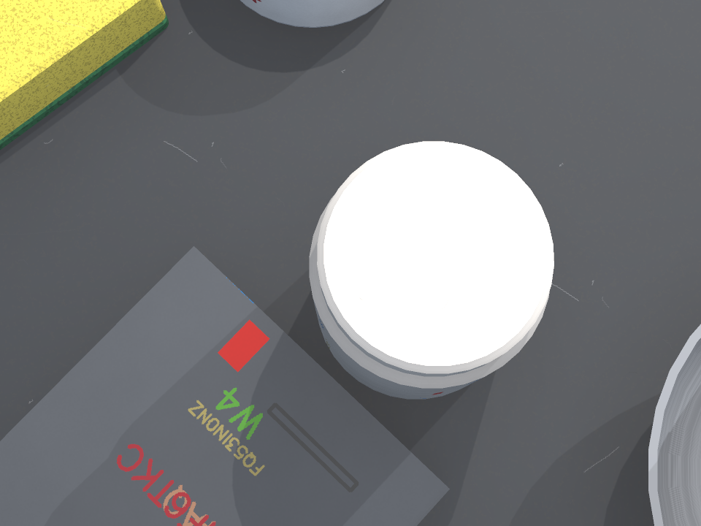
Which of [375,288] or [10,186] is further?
[10,186]

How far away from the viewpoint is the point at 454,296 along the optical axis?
0.28 metres

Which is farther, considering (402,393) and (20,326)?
(20,326)

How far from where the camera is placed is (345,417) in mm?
345

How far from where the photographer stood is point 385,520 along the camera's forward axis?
339 mm

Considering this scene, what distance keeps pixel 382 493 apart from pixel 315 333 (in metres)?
0.07

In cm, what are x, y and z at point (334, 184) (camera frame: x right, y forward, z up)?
(-0.6, 38.0, 3.1)

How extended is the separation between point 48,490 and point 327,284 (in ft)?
0.46

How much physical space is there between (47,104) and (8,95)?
25mm

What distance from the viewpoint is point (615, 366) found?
367 millimetres

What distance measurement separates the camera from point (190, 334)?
351mm

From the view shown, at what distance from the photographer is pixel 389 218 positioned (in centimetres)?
27.9

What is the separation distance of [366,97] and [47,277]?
14.4 centimetres

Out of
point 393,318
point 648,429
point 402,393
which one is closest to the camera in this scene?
point 393,318

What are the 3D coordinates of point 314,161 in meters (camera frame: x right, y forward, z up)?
(-0.014, 0.382, 0.040)

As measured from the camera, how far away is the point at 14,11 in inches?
14.04

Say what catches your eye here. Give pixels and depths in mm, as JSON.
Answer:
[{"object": "jar", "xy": [430, 269], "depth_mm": 277}]

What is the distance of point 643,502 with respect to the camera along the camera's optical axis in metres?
0.36
